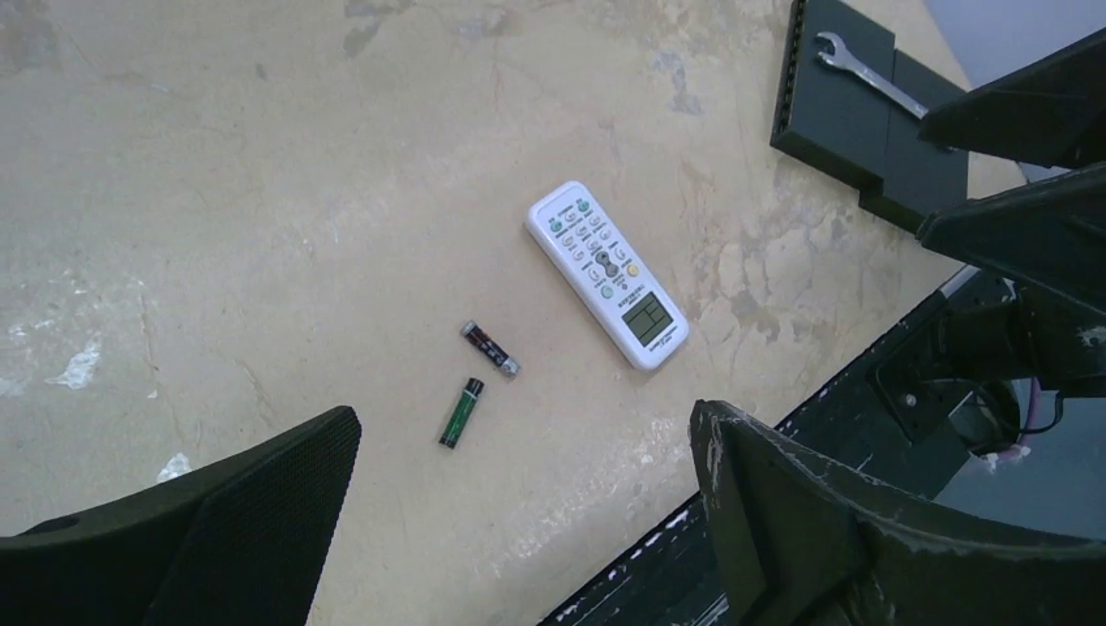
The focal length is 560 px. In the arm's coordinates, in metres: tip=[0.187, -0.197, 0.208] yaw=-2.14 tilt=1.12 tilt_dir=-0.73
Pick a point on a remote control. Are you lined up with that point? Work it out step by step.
Remote control: at (570, 224)
Going straight down, the gripper lands at: (438, 439)
Error right in the image ≈ 0.073 m
Error up in the image ≈ 0.136 m
Image right, in the arm's axes = (cos(yaw), sin(yaw)) = (cos(-2.14), sin(-2.14)) = (-0.539, -0.842)
Image up, in the arm's axes = (-sin(yaw), cos(yaw)) = (0.842, -0.539)
Move = error right × image right + error up × image up = 0.073 × (-0.539, -0.842) + 0.136 × (0.842, -0.539) = (0.075, -0.135) m
Target = tip + move = (0.187, -0.197) + (0.075, -0.135) = (0.262, -0.332) m
Length of the move = √(0.075² + (-0.135)²) = 0.154 m
Lined up (within 0.02 m)? 0.154 ≥ 0.02, so no
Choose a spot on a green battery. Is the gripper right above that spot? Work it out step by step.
Green battery: at (470, 394)
Going straight down, the gripper lands at: (438, 439)
Error right in the image ≈ 0.016 m
Error up in the image ≈ 0.026 m
Image right, in the arm's axes = (cos(yaw), sin(yaw)) = (cos(-2.14), sin(-2.14)) = (-0.539, -0.842)
Image up, in the arm's axes = (-sin(yaw), cos(yaw)) = (0.842, -0.539)
Move = error right × image right + error up × image up = 0.016 × (-0.539, -0.842) + 0.026 × (0.842, -0.539) = (0.013, -0.027) m
Target = tip + move = (0.187, -0.197) + (0.013, -0.027) = (0.200, -0.224) m
Length of the move = √(0.013² + (-0.027)²) = 0.030 m
Lined up (within 0.02 m)? 0.030 ≥ 0.02, so no
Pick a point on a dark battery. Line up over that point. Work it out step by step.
Dark battery: at (474, 333)
Going straight down, the gripper lands at: (438, 439)
Error right in the image ≈ 0.017 m
Error up in the image ≈ 0.063 m
Image right, in the arm's axes = (cos(yaw), sin(yaw)) = (cos(-2.14), sin(-2.14)) = (-0.539, -0.842)
Image up, in the arm's axes = (-sin(yaw), cos(yaw)) = (0.842, -0.539)
Move = error right × image right + error up × image up = 0.017 × (-0.539, -0.842) + 0.063 × (0.842, -0.539) = (0.044, -0.048) m
Target = tip + move = (0.187, -0.197) + (0.044, -0.048) = (0.231, -0.245) m
Length of the move = √(0.044² + (-0.048)²) = 0.065 m
Lined up before the move (within 0.02 m)? 0.065 ≥ 0.02, so no
